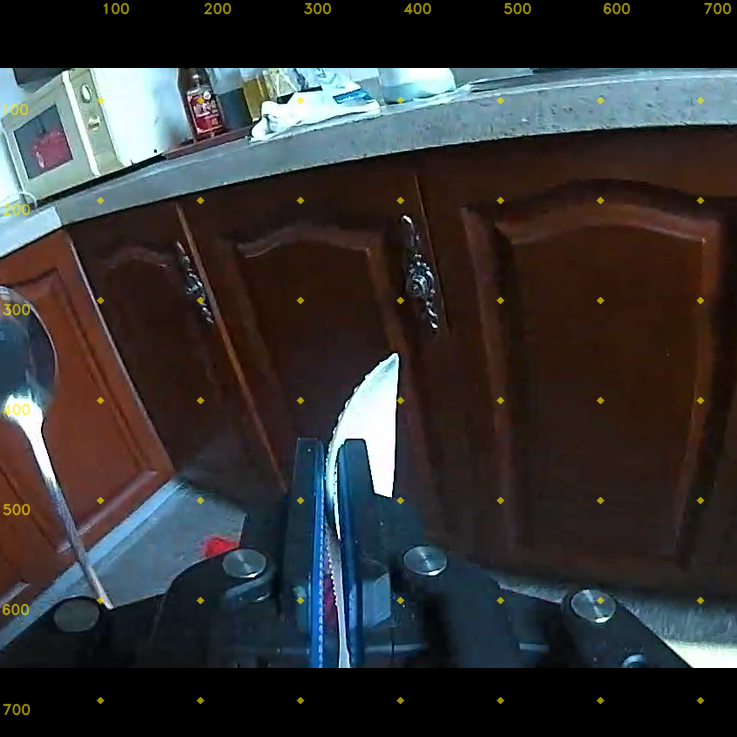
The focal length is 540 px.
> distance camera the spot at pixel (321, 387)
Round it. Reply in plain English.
From where the picture was taken, the spot at pixel (321, 387) is about 84 centimetres away.
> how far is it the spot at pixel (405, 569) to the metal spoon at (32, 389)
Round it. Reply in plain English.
The straight-line distance between the spot at pixel (405, 569) and the metal spoon at (32, 389) is 12 centimetres.
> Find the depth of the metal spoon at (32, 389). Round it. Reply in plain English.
Relative to the camera, the metal spoon at (32, 389) sits at a depth of 14 centimetres.
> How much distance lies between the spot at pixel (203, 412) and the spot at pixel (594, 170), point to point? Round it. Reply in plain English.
The distance from the spot at pixel (203, 412) to the spot at pixel (594, 170) is 84 centimetres.
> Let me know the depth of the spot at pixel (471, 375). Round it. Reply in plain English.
From the lens, the spot at pixel (471, 375) is about 68 centimetres away.
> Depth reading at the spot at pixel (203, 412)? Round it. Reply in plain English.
The camera sees the spot at pixel (203, 412) at a depth of 104 centimetres.
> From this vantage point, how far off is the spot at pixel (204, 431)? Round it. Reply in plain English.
The camera depth at the spot at pixel (204, 431) is 108 centimetres.
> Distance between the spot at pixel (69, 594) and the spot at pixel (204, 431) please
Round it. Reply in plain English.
From the spot at pixel (69, 594) to the spot at pixel (204, 431) it is 53 centimetres.
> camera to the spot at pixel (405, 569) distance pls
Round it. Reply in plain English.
From the viewpoint of this photo, the spot at pixel (405, 569) is 8 centimetres away.
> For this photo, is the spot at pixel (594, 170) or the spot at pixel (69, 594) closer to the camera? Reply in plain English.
The spot at pixel (594, 170) and the spot at pixel (69, 594) differ in depth, and the closer of them is the spot at pixel (594, 170).
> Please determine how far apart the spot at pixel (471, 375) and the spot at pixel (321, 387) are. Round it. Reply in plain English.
The spot at pixel (321, 387) lies at a distance from the spot at pixel (471, 375) of about 26 centimetres.
